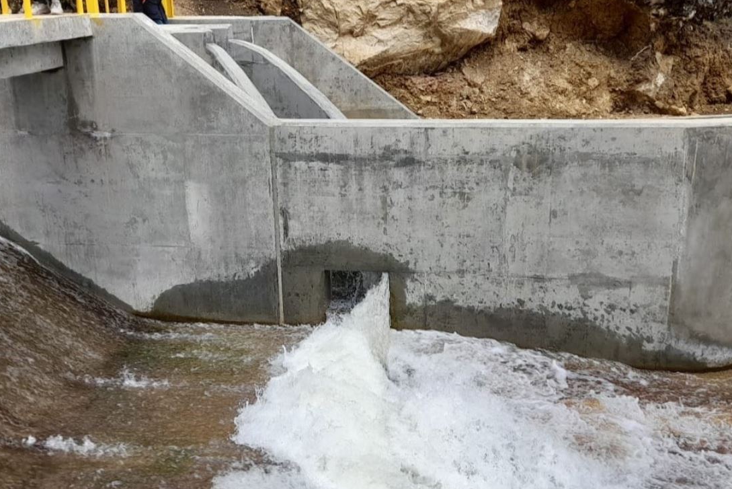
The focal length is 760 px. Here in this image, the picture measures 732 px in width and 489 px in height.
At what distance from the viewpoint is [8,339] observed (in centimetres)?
625

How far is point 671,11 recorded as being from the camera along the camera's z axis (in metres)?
10.9

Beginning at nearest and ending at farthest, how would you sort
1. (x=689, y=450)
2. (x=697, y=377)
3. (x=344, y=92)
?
(x=689, y=450), (x=697, y=377), (x=344, y=92)

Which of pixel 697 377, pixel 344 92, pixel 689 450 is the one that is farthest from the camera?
pixel 344 92

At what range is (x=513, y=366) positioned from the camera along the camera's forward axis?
21.7 ft

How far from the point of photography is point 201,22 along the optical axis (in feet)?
32.9

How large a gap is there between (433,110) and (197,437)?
7.05 meters

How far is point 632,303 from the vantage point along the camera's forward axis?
6.64 m

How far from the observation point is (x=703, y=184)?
6290 mm

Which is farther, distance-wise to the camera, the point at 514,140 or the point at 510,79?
the point at 510,79

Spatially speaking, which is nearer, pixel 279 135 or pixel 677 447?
pixel 677 447

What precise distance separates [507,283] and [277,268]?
208 cm

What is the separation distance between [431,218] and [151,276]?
2784mm

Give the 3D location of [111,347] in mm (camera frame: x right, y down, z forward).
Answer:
(-2321, 931, 6887)

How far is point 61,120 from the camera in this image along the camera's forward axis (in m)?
7.09

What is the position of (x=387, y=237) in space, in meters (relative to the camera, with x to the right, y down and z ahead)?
(0.19, -0.07, 6.83)

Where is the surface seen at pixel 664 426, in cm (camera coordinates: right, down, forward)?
(222, 135, 589)

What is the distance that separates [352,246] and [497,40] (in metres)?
5.97

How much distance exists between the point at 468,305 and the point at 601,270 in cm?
118

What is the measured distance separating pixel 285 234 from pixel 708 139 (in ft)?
12.0

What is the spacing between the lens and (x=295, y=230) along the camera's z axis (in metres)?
6.93

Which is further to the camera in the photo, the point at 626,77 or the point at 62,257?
the point at 626,77

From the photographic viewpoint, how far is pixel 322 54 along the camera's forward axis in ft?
34.2
